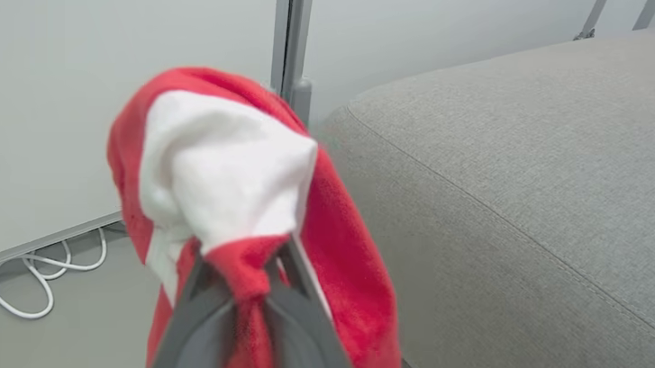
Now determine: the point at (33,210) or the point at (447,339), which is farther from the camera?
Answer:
point at (33,210)
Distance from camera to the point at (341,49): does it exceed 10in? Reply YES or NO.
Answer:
YES
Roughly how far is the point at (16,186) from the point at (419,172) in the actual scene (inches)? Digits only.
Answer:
21.6
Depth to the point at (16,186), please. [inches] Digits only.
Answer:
22.4
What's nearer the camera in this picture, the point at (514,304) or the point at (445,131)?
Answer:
point at (514,304)
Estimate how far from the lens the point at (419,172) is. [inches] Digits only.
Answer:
18.6
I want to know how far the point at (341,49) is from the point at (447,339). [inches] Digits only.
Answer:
23.0
